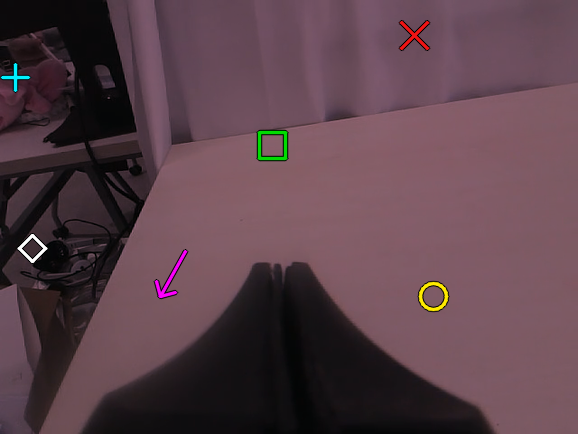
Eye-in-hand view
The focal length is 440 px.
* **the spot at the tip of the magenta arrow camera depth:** 16.3 inches
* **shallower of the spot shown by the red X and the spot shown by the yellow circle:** the spot shown by the yellow circle
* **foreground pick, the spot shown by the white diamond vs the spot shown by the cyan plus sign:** the spot shown by the cyan plus sign
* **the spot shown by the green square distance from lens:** 25.4 inches
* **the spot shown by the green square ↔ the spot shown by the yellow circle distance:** 13.9 inches
